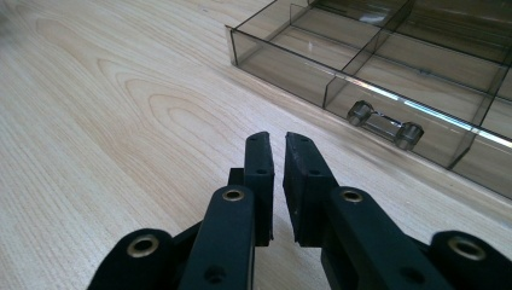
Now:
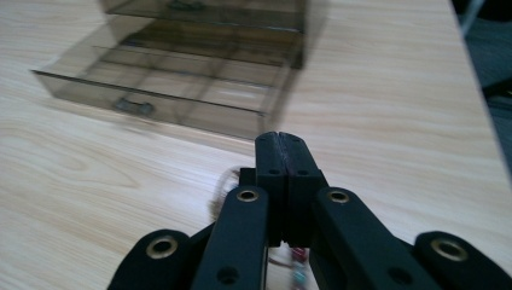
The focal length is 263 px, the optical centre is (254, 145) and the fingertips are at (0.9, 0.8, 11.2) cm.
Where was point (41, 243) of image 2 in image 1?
out of view
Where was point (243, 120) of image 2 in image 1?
out of view
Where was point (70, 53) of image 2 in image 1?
[264, 12]
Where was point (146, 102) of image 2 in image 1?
[410, 121]
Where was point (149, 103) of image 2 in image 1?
[417, 125]
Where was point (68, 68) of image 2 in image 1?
[257, 30]
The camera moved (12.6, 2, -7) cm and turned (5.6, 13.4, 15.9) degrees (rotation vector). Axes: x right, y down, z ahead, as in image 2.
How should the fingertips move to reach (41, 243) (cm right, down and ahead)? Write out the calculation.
Match in image 1: out of view, so can't triangulate
Depth: about 15.5 cm
Right of the camera = (x - centre x) * depth / focal length = (41 - 254) * 15.5 / 263 = -12.6 cm
Down from the camera = (y - centre y) * depth / focal length = (243 - 145) * 15.5 / 263 = 5.8 cm
From the fingertips = (right, down, depth) - fingertips = (-12.6, 5.8, 15.5) - (0.9, 0.8, 11.2) = (-13.5, 5.0, 4.3) cm
Between the fingers? no
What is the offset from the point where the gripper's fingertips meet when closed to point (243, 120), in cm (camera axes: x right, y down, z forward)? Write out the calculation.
Match in image 1: out of view, so can't triangulate
Depth: about 18.5 cm
Right of the camera = (x - centre x) * depth / focal length = (243 - 254) * 18.5 / 263 = -0.8 cm
Down from the camera = (y - centre y) * depth / focal length = (120 - 145) * 18.5 / 263 = -1.8 cm
From the fingertips = (right, down, depth) - fingertips = (-0.8, -1.8, 18.5) - (0.9, 0.8, 11.2) = (-1.7, -2.6, 7.3) cm
Between the fingers? no
